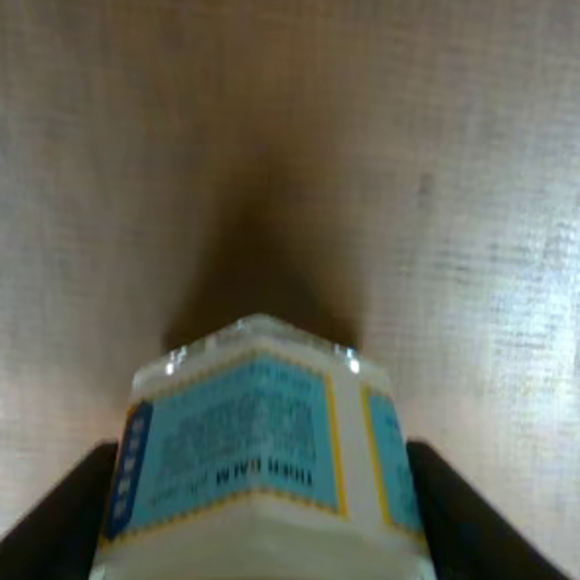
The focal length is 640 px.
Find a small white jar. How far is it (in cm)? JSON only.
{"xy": [259, 474], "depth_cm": 6.8}
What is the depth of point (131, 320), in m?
0.100
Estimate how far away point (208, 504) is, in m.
0.068
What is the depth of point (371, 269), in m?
0.094
